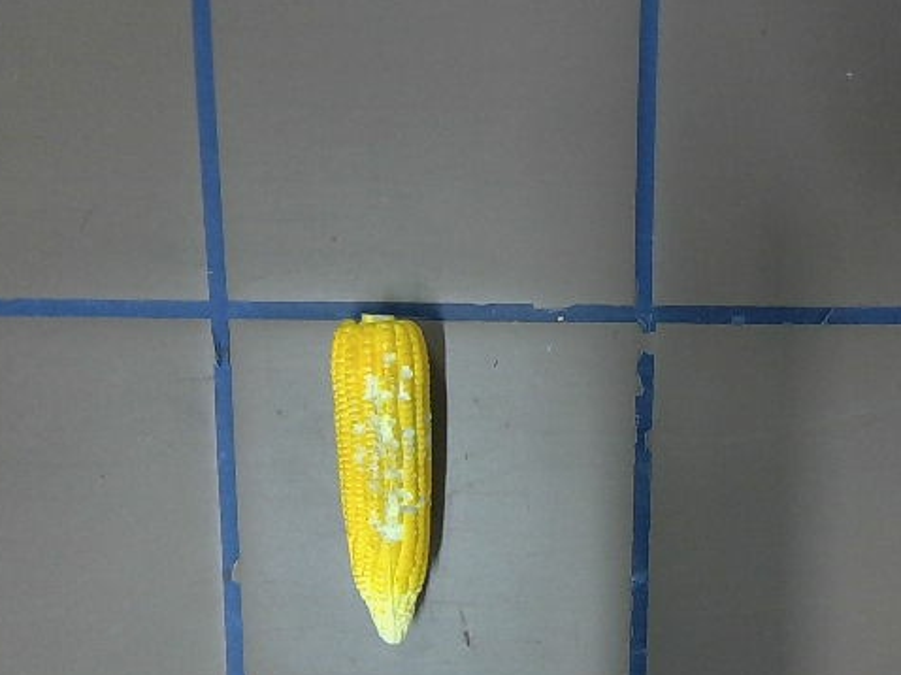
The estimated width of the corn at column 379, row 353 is 4.8 cm.
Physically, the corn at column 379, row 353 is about 18.6 cm in length.
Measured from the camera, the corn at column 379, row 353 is 44.8 cm away.
